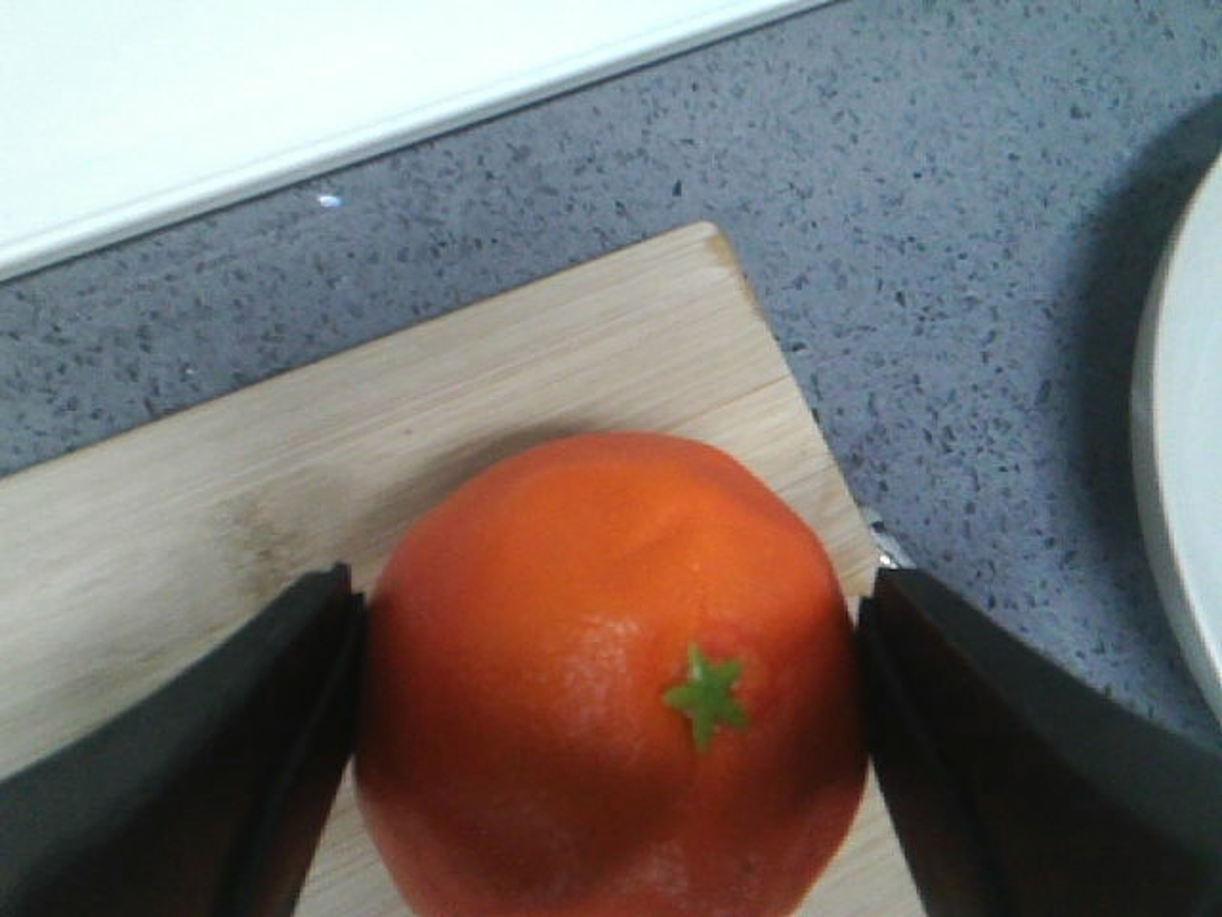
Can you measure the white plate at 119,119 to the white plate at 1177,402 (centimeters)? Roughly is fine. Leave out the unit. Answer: 22
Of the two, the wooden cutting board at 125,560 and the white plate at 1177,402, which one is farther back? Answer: white plate
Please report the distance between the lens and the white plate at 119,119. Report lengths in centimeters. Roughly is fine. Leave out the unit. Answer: 17
